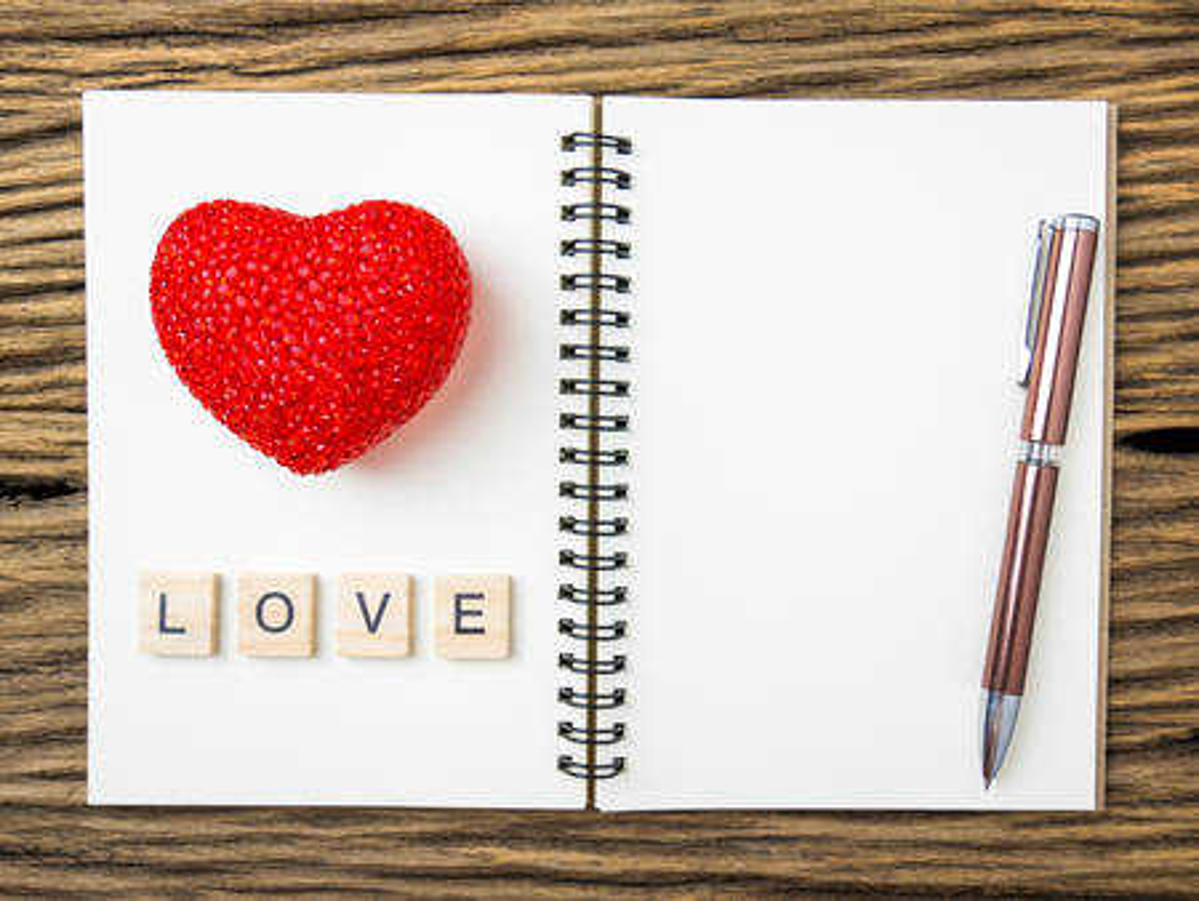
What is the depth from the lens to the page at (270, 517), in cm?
36.0
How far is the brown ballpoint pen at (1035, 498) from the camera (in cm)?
35.3
